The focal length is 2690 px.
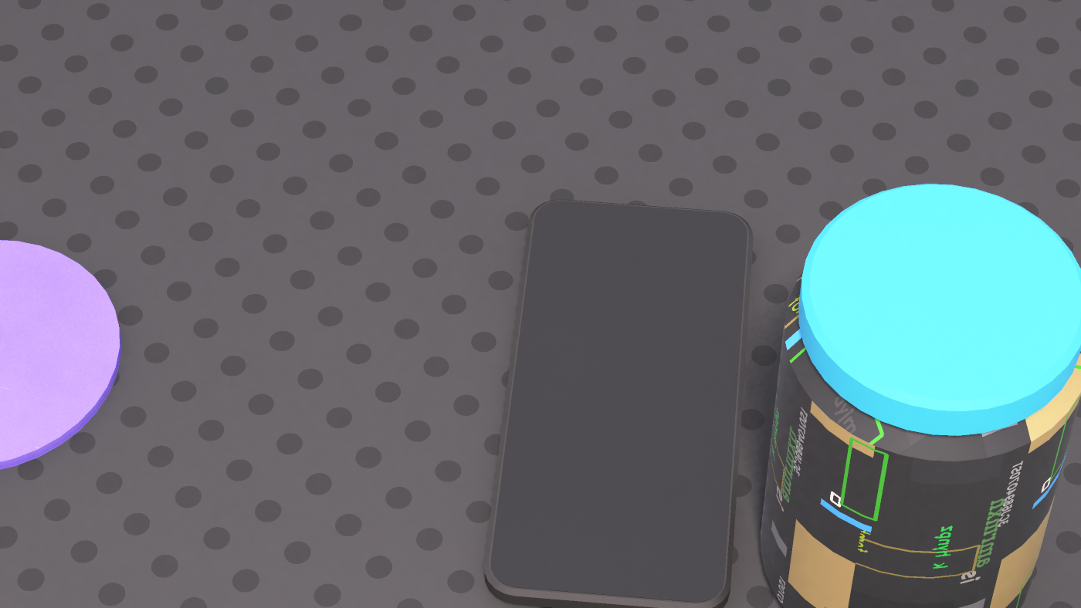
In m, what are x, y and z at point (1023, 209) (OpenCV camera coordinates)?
(0.130, -0.025, 0.722)

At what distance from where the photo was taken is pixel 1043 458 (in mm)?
714

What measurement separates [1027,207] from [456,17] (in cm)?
21.0

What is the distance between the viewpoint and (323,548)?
2.671 ft

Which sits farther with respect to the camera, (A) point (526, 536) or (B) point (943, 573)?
(A) point (526, 536)

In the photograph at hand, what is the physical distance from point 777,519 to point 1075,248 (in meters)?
0.175

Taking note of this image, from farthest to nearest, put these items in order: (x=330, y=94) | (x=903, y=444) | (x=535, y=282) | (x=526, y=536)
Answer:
(x=330, y=94) → (x=535, y=282) → (x=526, y=536) → (x=903, y=444)

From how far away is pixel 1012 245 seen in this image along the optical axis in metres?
0.714

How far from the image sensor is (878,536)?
0.731 meters

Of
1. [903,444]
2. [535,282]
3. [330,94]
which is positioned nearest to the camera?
[903,444]

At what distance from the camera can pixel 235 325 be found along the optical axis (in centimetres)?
86.5

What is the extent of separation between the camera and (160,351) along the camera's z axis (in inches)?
33.83

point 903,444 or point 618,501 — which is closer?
point 903,444

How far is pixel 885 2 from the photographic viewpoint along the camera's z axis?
3.117 ft

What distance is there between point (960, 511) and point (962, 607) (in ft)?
0.173

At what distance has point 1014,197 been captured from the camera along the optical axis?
2.940 ft

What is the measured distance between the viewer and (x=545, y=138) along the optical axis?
0.913 m

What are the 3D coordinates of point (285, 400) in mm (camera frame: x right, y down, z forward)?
(-80, 30, 848)

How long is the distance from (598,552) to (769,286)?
0.397 ft

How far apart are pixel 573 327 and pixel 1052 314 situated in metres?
0.197

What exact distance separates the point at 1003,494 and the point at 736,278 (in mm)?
172

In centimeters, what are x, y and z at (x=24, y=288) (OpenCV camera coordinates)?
(-16.7, -0.5, 87.0)

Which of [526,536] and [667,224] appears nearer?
[526,536]
